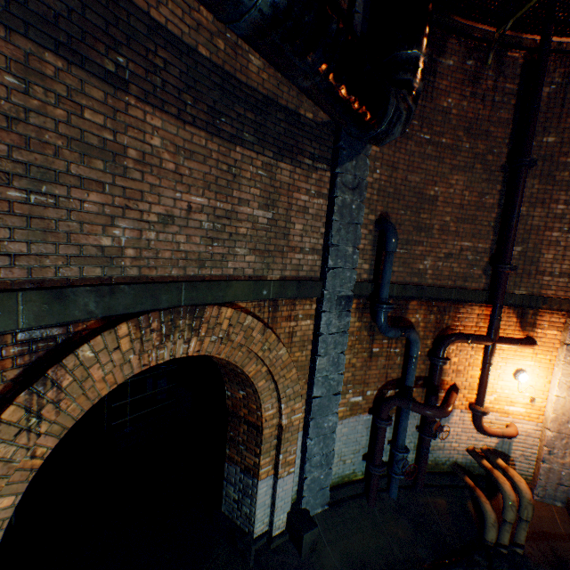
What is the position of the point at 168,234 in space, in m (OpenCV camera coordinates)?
(-1.25, -0.54, 3.06)

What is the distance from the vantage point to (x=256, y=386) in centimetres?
446

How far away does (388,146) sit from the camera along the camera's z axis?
17.1 ft

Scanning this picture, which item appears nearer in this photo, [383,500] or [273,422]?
[273,422]

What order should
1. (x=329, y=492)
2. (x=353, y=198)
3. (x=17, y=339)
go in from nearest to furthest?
1. (x=17, y=339)
2. (x=353, y=198)
3. (x=329, y=492)

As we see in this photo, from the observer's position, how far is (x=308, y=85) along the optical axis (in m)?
2.43

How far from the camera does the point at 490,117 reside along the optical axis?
18.5 feet

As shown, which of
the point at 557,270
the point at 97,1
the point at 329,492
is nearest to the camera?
the point at 97,1

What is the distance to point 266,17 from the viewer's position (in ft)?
5.88

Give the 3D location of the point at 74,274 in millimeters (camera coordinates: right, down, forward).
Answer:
(-1754, -85, 2373)

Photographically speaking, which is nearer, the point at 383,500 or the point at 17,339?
the point at 17,339

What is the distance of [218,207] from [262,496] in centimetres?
486

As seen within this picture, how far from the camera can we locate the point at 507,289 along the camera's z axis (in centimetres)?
608

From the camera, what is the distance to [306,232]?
462cm

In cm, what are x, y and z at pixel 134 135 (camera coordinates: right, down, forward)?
(-139, -138, 264)

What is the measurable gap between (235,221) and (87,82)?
190 centimetres

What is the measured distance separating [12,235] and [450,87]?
701cm

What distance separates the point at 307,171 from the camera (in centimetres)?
444

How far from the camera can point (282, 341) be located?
4648 mm

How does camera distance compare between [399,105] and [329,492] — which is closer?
[399,105]

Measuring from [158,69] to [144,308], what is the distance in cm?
230

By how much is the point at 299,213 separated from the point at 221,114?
1.73 metres

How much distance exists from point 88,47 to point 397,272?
5.38 meters
